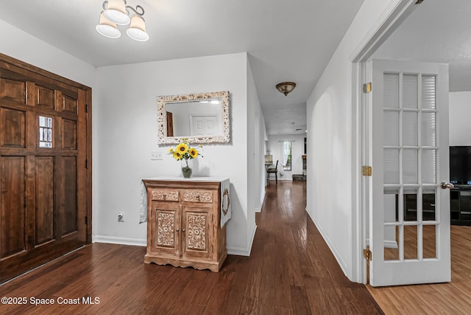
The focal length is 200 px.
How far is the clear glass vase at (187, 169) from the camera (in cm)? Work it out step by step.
Endpoints: (186, 159), (186, 178)
Physical span: about 22.4 cm
Span in the image = 178 - 159 = 19 px
Depth = focal length * physical span / span in the image = 200 * 22.4 / 19 = 235.8 cm
